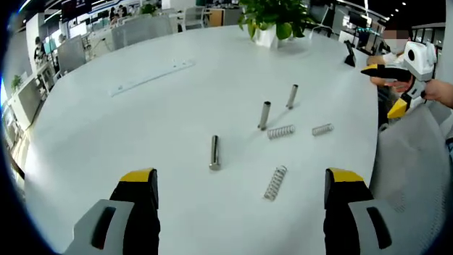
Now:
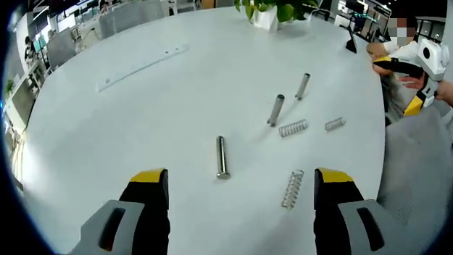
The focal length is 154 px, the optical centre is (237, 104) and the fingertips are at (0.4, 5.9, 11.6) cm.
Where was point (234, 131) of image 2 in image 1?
[228, 133]
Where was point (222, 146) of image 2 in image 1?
[216, 143]
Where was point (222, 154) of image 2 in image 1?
[216, 151]
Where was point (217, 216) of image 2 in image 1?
[206, 203]
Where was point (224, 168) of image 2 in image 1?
[216, 161]
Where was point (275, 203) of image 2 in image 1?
[259, 195]
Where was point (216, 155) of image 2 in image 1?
[210, 151]
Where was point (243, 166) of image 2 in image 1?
[234, 162]
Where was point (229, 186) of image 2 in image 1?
[220, 177]
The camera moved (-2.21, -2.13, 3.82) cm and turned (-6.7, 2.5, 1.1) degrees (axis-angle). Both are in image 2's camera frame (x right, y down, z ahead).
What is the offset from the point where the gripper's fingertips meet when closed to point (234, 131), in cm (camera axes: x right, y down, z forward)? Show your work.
Same point in image 1: (228, 133)
Lens distortion: small
With the camera's turn undone = (228, 133) rotated by (6.7, -2.5, -1.1) degrees = (222, 115)
Shift in y = 115 − 131 = -16 px
Pixels from centre = 115 − 104 = 11 px
Depth = (focal length × move down − pixels from centre × move ahead) ÷ shift = (154 × (-2.13) − 11 × 3.82) ÷ (-16) = (-328.02 − 42.02) ÷ (-16) = -370.04 ÷ (-16) = 23.1 cm
Right of the camera = (x − centre x) × depth ÷ focal length = (234 − 237) × 23.1 ÷ 154 = -0.5 cm
Down from the camera = (y − centre y) × depth ÷ focal length = (131 − 104) × 23.1 ÷ 154 = 4.1 cm
From the fingertips = (right, down, depth) − fingertips = (-0.5, 4.1, 23.1) − (0.4, 5.9, 11.6) = (-0.9, -1.8, 11.5) cm
Would the fingertips close on that exact spot? no
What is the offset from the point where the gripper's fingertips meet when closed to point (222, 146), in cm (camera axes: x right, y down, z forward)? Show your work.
Same point in image 1: (216, 143)
Lens distortion: small
With the camera's turn undone = (216, 143) rotated by (6.7, -2.5, -1.1) degrees = (210, 125)
Shift in y = 125 − 146 = -21 px
Pixels from centre = 125 − 104 = 21 px
Depth = (focal length × move down − pixels from centre × move ahead) ÷ shift = (154 × (-2.13) − 21 × 3.82) ÷ (-21) = (-328.02 − 80.22) ÷ (-21) = -408.24 ÷ (-21) = 19.4 cm
Right of the camera ≈ -2.0 cm
Down from the camera ≈ 5.4 cm
From the fingertips = (right, down, depth) − fingertips = (-2.0, 5.4, 19.4) − (0.4, 5.9, 11.6) = (-2.4, -0.5, 7.8) cm
Would the fingertips close on that exact spot? no
